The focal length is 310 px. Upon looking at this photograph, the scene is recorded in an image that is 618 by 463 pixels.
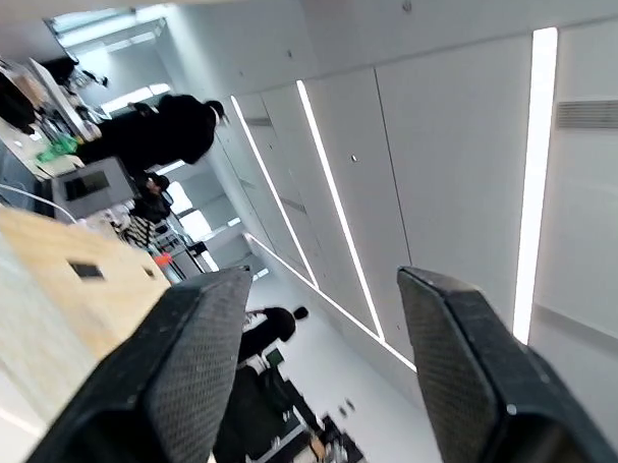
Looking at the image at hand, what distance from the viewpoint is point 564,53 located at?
1.268 m

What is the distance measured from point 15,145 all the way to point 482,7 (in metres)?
1.864

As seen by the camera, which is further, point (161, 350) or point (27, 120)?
point (27, 120)

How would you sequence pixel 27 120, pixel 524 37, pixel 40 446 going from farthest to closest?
pixel 524 37, pixel 27 120, pixel 40 446

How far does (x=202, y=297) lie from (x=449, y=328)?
0.053m

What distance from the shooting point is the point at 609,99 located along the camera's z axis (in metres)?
1.216

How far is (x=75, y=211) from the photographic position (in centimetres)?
84.0

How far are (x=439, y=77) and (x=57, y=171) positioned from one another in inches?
72.41

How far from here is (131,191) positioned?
2.852 ft

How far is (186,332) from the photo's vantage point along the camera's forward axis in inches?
2.37

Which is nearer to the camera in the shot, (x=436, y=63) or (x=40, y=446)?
(x=40, y=446)

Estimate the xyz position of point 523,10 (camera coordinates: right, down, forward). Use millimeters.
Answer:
(900, -924, 1315)

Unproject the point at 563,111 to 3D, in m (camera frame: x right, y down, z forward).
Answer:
(1.135, -0.535, 1.370)

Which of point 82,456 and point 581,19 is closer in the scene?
point 82,456

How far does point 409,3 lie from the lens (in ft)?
5.587

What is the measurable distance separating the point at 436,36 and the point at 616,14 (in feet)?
2.521

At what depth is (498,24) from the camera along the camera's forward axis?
1.414 metres

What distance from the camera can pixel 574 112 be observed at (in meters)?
1.335

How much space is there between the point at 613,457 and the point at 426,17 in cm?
206.4

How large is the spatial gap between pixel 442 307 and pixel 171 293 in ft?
0.198

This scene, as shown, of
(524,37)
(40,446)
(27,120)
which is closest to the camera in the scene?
(40,446)

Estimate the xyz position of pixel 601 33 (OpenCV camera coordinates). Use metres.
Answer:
(1.097, -0.747, 1.143)

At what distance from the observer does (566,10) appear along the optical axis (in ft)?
3.935
